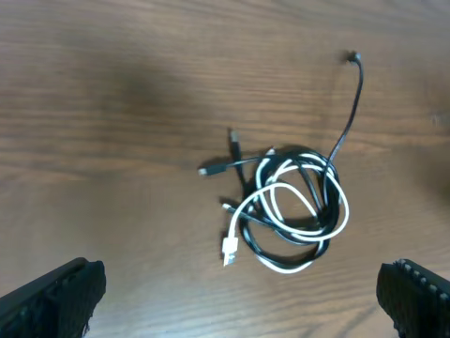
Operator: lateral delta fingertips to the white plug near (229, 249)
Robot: 1.3 centimeters left
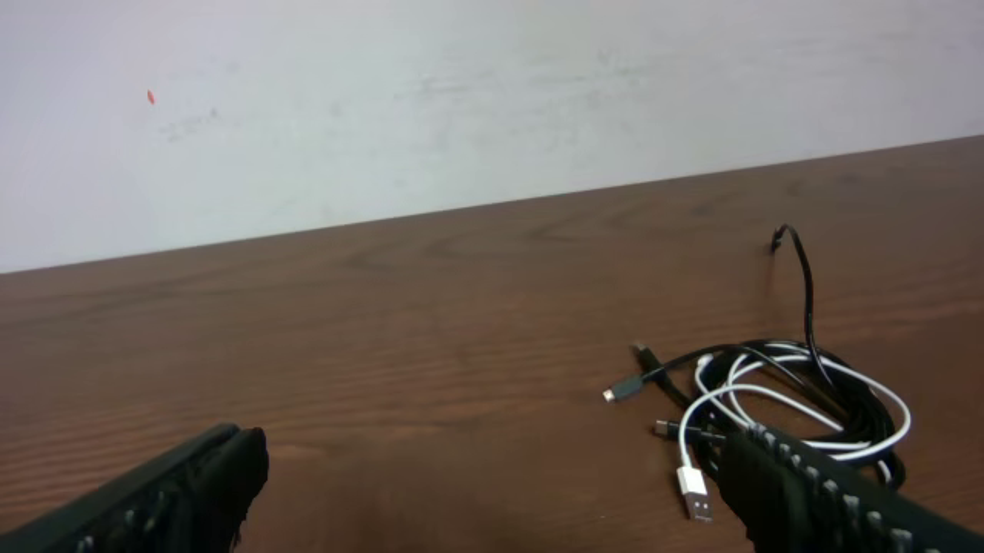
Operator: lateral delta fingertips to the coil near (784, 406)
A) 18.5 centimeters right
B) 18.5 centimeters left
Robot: A
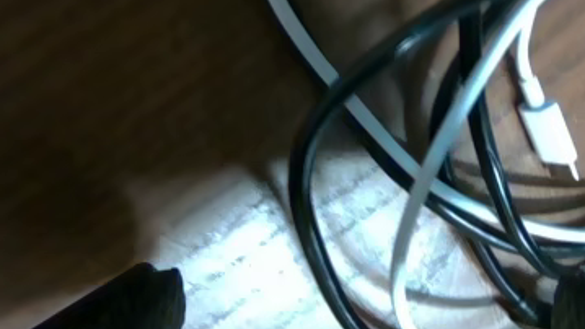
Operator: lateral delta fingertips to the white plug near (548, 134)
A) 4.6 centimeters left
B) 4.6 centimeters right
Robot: B
